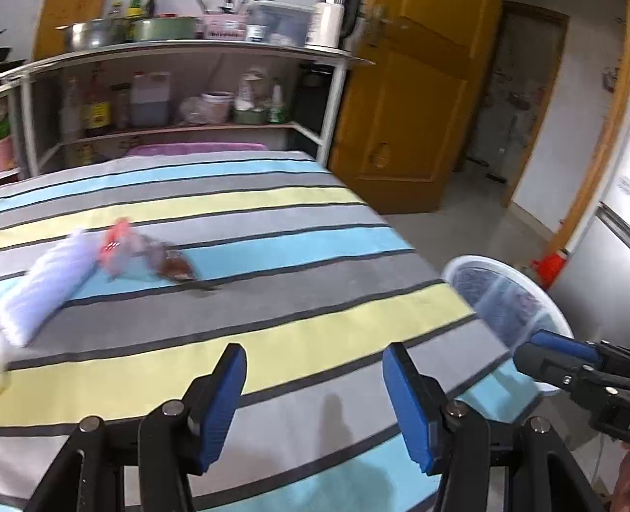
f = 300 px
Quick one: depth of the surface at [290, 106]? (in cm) Around 123.1 centimeters.
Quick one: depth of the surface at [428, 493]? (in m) Roughly 0.120 meters from the viewpoint.
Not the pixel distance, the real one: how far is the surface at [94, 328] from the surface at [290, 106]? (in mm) About 1289 millimeters.
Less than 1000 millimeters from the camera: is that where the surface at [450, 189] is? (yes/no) no
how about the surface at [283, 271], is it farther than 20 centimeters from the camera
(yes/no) yes
